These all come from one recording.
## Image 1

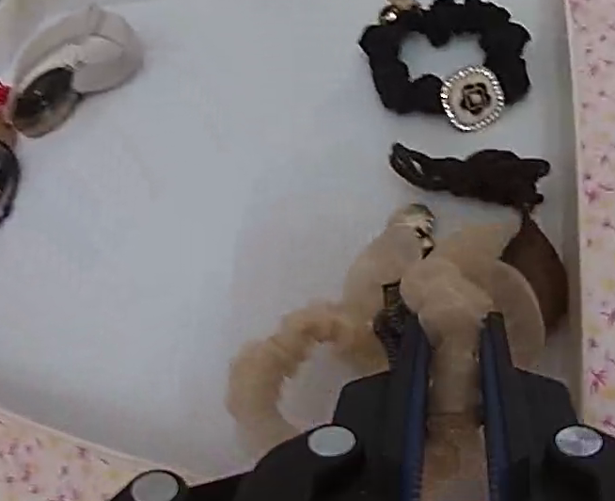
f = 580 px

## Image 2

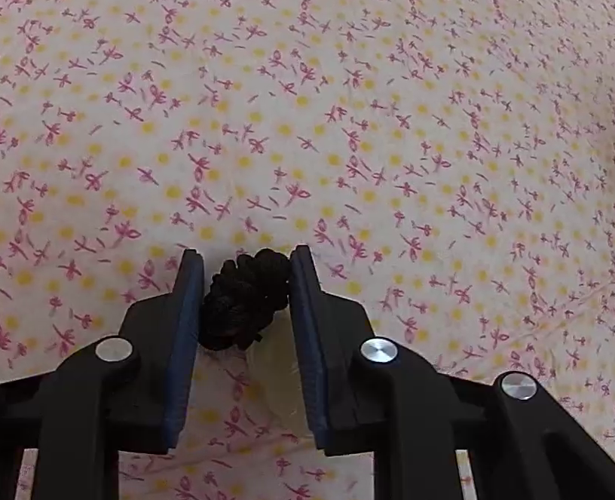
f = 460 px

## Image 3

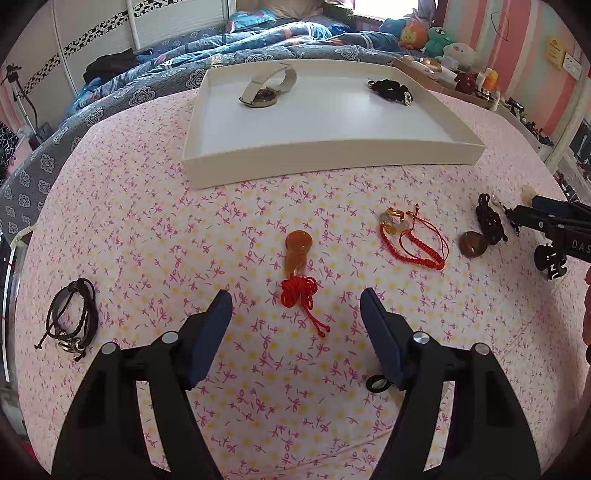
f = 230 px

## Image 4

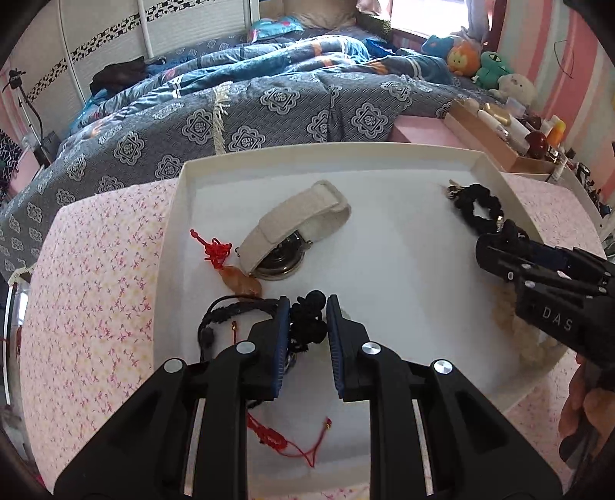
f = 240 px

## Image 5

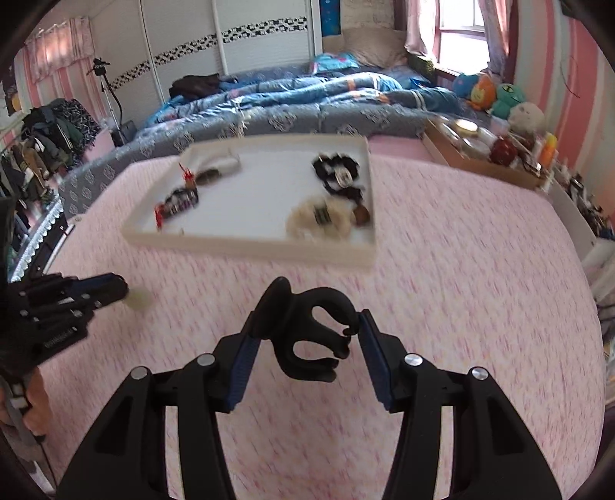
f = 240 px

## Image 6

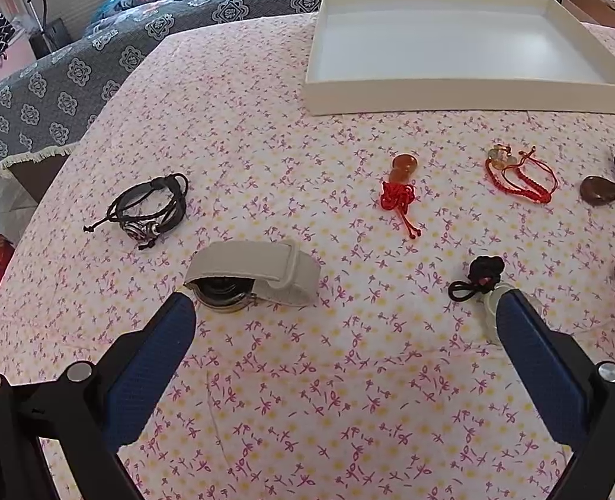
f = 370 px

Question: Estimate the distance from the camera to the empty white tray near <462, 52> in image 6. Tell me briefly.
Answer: 32.2 cm from the camera.

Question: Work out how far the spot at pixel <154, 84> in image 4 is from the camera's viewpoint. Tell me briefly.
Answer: Approximately 82.6 cm.

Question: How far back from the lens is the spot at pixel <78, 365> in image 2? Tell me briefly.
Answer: 7.1 cm or so.

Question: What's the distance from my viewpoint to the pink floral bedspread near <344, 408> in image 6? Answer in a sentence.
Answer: It's roughly 17.4 cm from the lens.

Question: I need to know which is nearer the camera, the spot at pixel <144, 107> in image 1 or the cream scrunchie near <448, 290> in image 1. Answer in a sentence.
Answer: The closer one is the cream scrunchie near <448, 290> in image 1.

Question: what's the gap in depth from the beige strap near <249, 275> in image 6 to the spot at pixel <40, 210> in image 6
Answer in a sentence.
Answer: I'd say 11.8 cm.

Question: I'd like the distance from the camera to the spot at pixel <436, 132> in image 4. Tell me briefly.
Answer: 45.2 cm or so.

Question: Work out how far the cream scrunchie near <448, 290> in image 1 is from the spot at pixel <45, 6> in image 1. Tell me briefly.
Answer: Around 34.0 cm, point to point.

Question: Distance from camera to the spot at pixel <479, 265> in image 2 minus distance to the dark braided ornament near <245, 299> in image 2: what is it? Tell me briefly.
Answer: Roughly 4.2 cm.

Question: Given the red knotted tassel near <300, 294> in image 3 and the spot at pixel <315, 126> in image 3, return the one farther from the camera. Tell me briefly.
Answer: The spot at pixel <315, 126> in image 3.

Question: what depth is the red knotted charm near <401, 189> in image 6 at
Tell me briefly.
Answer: Maybe 22.6 cm.

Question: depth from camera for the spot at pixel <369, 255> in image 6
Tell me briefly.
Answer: Estimated at 22.0 cm.

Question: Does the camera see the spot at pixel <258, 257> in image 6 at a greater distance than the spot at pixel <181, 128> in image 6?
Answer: no

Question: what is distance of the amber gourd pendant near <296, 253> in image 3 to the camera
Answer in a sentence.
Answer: The depth is 14.5 cm.

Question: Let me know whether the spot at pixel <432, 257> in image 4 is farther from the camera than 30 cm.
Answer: no

